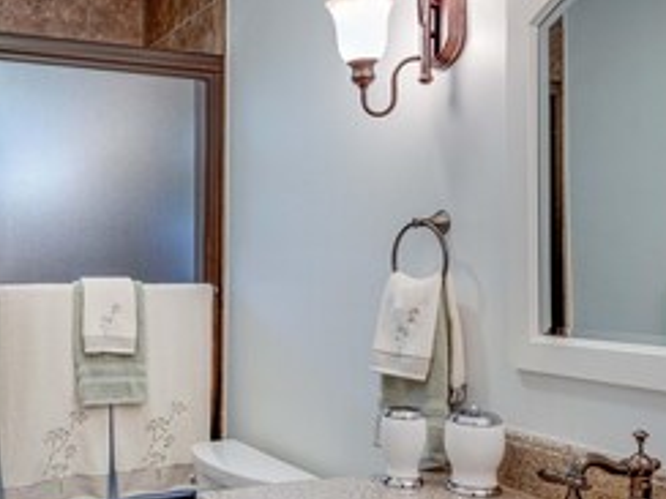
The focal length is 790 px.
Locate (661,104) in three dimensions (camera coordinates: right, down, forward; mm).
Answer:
(536, -243, 1502)

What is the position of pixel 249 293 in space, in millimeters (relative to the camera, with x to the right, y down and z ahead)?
(-289, 145, 2611)

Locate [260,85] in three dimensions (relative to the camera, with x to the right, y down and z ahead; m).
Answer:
(-0.25, -0.53, 2.58)

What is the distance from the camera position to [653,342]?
57.7 inches

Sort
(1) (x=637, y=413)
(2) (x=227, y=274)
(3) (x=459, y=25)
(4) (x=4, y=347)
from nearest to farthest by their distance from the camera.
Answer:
1. (1) (x=637, y=413)
2. (3) (x=459, y=25)
3. (4) (x=4, y=347)
4. (2) (x=227, y=274)

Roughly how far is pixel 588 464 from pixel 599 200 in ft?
1.58

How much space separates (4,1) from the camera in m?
3.21

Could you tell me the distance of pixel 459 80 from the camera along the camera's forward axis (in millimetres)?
1826

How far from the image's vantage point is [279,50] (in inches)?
97.9

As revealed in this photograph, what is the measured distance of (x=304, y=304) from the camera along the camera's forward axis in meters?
2.33

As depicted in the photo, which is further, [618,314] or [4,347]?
[4,347]

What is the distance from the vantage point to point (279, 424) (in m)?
2.43

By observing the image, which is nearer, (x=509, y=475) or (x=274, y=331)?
(x=509, y=475)

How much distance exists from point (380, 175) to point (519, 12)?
20.4 inches

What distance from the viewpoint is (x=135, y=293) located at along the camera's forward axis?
244 centimetres

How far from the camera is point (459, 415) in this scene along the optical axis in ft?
5.39

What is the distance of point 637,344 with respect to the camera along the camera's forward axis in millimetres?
1487

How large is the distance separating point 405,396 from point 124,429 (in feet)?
3.44

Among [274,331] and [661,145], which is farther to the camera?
[274,331]

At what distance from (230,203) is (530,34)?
1.31m

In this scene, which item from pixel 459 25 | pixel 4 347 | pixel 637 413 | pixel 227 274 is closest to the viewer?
pixel 637 413

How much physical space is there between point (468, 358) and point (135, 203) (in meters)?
1.29

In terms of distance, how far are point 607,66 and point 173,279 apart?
153cm
